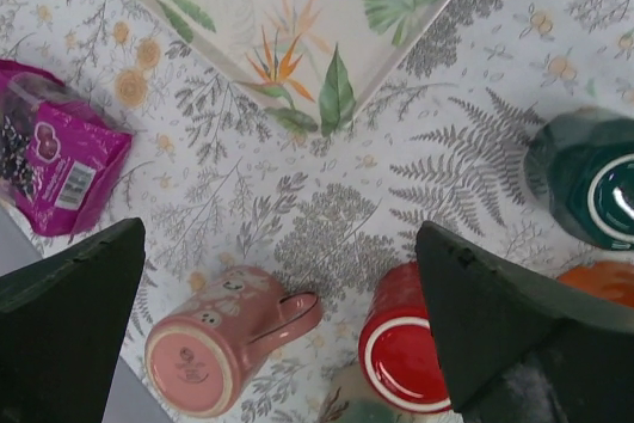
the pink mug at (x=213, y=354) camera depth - 34.2 cm
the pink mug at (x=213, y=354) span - 13.8 cm
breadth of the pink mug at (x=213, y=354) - 7.8 cm
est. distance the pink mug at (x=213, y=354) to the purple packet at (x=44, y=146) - 25.6 cm
